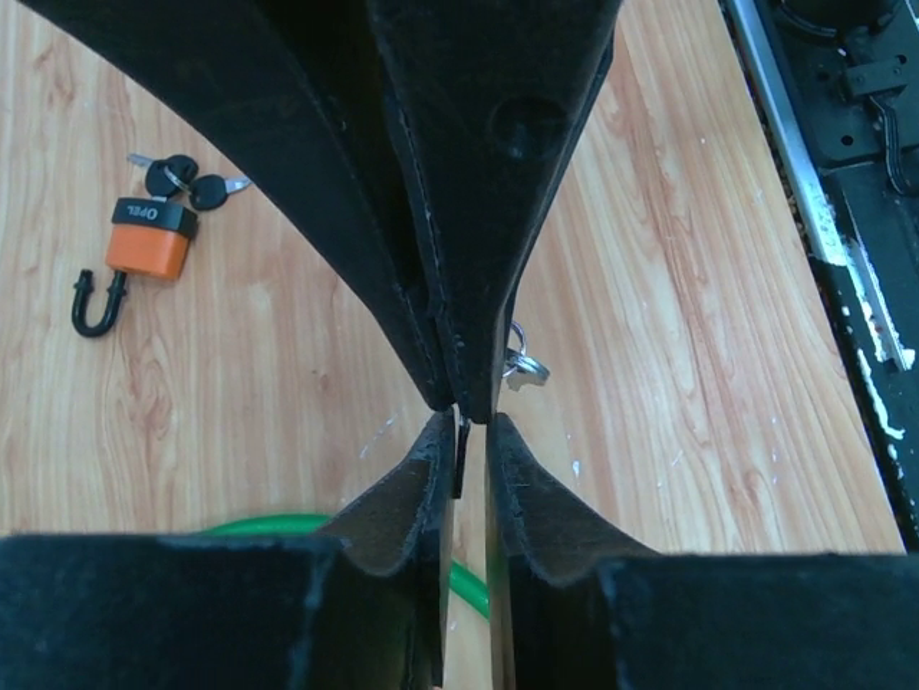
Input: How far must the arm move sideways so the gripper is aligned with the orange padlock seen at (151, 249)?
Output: 186 millimeters left, more or less.
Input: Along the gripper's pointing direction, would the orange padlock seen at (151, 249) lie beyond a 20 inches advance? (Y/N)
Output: N.
